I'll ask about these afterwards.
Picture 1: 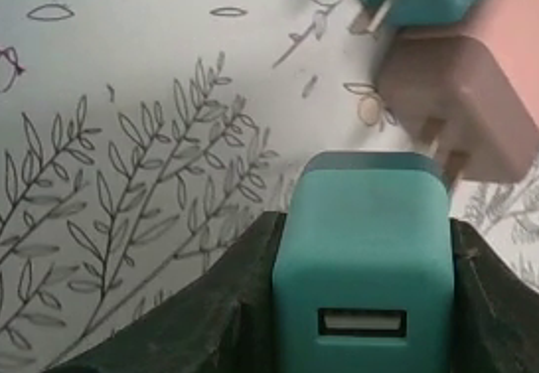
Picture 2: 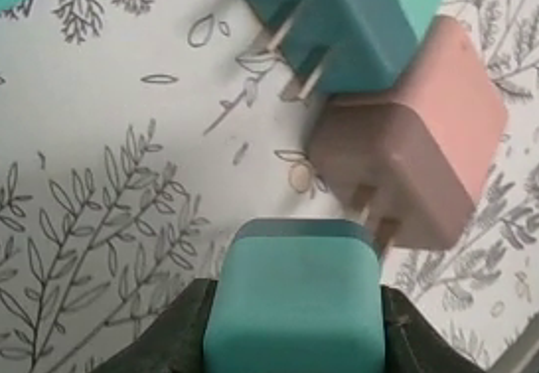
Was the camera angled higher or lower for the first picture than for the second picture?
lower
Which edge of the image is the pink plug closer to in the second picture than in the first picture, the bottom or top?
bottom
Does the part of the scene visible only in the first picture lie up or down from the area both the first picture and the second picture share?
down
